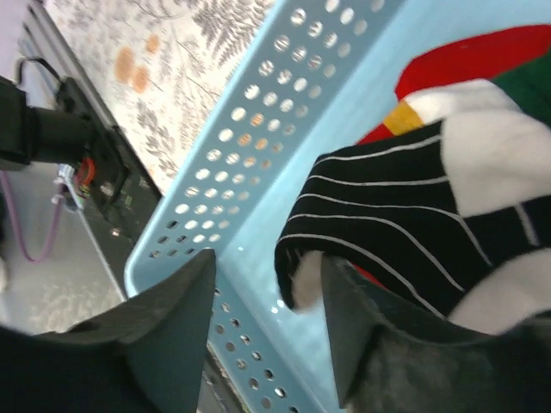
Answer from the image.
Q: How far into the scene is the surface at (18,291), counting from the camera? Answer in a sentence.
A: The surface at (18,291) has a depth from the camera of 61.1 cm.
Q: How far into the scene is the surface at (80,95), counting from the camera? Answer in a sentence.
A: The surface at (80,95) has a depth from the camera of 46.5 cm.
Q: How far into the scene is the surface at (351,289), counting from the camera? Answer in a sentence.
A: The surface at (351,289) has a depth from the camera of 9.7 cm.
Q: How far into the scene is the surface at (490,105), counting from the camera? Answer in a sentence.
A: The surface at (490,105) has a depth from the camera of 15.1 cm.
Q: How far into the scene is the surface at (499,71), counting from the camera? Answer in a sentence.
A: The surface at (499,71) has a depth from the camera of 17.3 cm.
Q: How far into the scene is the surface at (398,239), counting from the camera? Answer in a sentence.
A: The surface at (398,239) has a depth from the camera of 15.3 cm.
Q: what is distance of the surface at (466,150) to the camera
Answer in a sentence.
A: Measured from the camera, the surface at (466,150) is 13.6 cm away.
